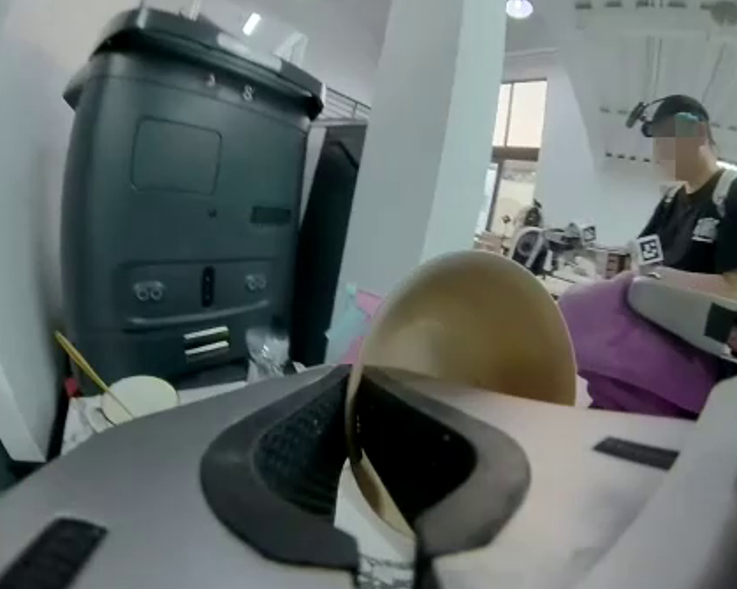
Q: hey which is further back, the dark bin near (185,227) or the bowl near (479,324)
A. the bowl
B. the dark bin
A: B.
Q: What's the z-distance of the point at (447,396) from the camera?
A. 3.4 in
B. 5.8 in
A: A.
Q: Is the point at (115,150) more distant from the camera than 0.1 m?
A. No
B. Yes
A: B.
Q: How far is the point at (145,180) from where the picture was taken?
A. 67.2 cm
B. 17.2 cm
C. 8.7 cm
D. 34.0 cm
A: D.
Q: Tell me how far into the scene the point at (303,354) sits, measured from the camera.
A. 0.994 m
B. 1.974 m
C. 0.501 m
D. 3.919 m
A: A.
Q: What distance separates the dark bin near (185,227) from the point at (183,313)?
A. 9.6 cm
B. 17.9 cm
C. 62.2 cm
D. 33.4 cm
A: B.
